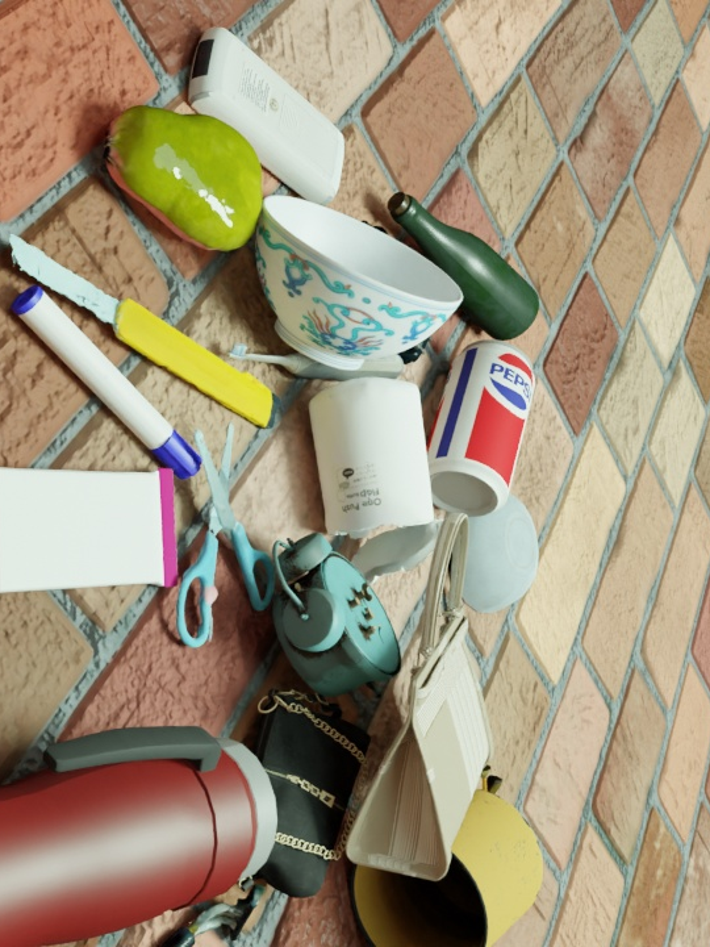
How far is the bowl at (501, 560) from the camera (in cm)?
97.8
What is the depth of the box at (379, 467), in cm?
82.4
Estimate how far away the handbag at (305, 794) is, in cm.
73.0
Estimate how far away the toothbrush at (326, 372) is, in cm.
83.1
